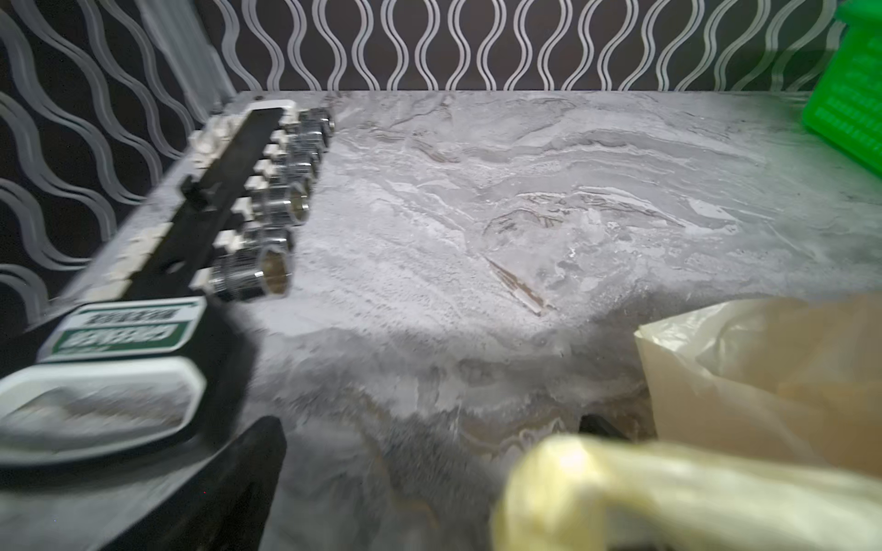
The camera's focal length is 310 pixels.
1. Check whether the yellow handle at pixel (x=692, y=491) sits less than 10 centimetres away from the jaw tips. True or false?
true
